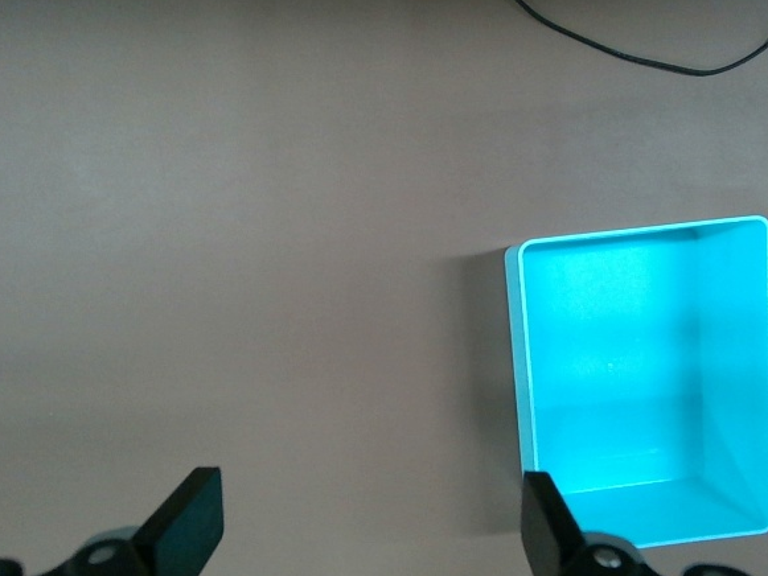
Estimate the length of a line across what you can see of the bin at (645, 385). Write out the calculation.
Actual span ≈ 33.3 cm
Edge pixels: (637, 229), (661, 545)
Span in pixels = √((661 - 637)² + (545 - 229)²) = 317 px
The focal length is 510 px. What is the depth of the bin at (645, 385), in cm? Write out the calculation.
Distance from the camera = focal length × actual span / span in pixels = 510 × 33.3 / 317 = 53.6 cm
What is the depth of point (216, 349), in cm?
56.7
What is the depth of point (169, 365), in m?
0.566
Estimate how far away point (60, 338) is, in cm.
55.7
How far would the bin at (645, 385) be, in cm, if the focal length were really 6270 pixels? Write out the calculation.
Distance from the camera = focal length × actual span / span in pixels = 6270 × 33.3 / 317 = 658.6 cm
